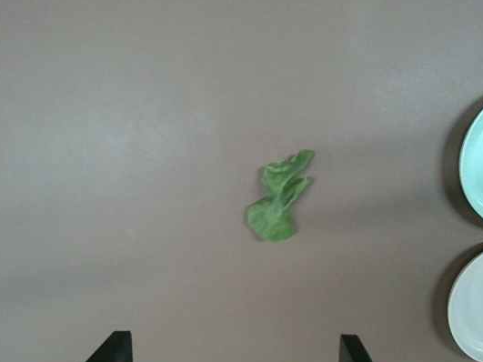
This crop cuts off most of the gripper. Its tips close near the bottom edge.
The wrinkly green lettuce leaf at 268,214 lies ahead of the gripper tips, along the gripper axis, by 30.6 cm.
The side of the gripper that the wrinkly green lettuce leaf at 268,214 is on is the right.
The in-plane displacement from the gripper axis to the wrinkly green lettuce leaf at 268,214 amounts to 2.3 cm to the right and 4.1 cm up.
